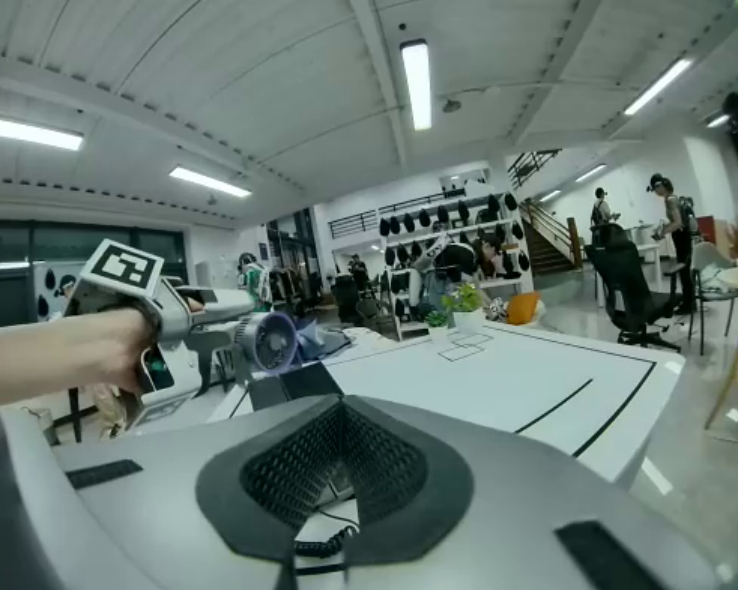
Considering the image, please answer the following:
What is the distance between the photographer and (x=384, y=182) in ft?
11.268

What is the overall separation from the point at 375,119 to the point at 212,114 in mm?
1683

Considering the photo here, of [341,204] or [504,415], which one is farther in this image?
[341,204]

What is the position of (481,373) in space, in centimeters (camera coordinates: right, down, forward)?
(20.2, 14.0, 38.3)

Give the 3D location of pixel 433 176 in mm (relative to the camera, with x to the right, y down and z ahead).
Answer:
(1648, -2925, 5202)

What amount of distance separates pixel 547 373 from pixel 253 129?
2.761 m

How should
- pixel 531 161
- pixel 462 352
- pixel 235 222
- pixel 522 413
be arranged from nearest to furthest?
pixel 522 413
pixel 462 352
pixel 235 222
pixel 531 161

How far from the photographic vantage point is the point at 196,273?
3.109 m

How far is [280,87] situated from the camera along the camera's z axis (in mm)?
1411

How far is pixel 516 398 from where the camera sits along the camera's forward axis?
0.282 m

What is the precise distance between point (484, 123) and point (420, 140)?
3.051ft

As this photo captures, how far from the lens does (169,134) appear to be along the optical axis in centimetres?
126.5

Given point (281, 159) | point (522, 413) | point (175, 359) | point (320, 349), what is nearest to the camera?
point (175, 359)

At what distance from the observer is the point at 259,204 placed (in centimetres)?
361.6

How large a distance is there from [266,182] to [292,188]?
0.614m

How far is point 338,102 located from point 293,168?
1294mm

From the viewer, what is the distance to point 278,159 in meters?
2.494

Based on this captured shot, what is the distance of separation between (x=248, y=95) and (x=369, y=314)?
2.765 meters

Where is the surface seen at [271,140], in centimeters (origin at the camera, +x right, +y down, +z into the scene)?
(-106.1, -172.3, 208.2)

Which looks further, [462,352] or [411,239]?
[411,239]

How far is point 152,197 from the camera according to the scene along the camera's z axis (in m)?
2.245

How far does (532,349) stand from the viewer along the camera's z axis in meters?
0.411

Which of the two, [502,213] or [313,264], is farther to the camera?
[313,264]
